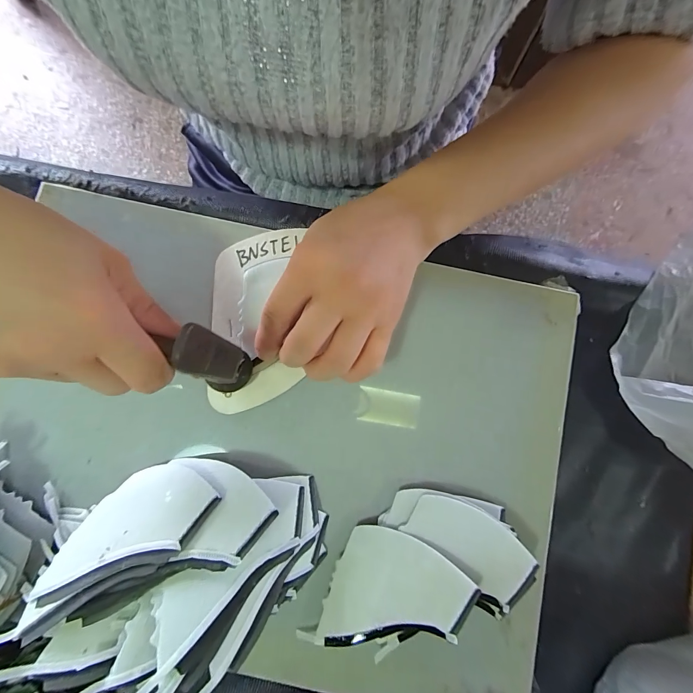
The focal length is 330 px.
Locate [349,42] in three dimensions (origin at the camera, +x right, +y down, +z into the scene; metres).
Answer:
(0.001, -0.131, 0.141)

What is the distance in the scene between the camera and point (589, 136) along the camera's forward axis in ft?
0.668

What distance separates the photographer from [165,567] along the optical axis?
0.559ft

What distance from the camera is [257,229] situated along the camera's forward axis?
241mm

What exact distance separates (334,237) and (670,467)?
282 millimetres

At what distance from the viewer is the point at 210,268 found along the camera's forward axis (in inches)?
9.47

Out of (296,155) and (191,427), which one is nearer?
(191,427)

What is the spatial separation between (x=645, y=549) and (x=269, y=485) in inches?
10.68

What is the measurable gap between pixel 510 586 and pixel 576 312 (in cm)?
18.3

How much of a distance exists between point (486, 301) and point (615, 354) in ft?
0.345

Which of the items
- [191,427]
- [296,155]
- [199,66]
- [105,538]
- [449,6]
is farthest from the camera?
[296,155]

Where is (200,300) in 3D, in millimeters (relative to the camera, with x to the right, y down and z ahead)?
(-105, -33, 235)

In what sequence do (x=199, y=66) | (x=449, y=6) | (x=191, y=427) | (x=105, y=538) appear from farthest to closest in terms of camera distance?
(x=191, y=427), (x=105, y=538), (x=199, y=66), (x=449, y=6)

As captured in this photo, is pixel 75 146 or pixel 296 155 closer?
pixel 296 155

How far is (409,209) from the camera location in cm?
19.8

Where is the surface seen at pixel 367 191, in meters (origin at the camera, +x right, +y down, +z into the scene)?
(0.020, -0.152, 0.322)

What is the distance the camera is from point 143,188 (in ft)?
0.854

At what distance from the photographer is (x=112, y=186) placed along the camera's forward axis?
0.261 metres

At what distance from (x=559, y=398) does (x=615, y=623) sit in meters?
0.159

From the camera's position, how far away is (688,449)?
0.713 ft

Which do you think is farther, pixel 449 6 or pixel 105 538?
pixel 105 538

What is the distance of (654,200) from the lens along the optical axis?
1.020 m

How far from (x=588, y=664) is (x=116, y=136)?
60.19 inches
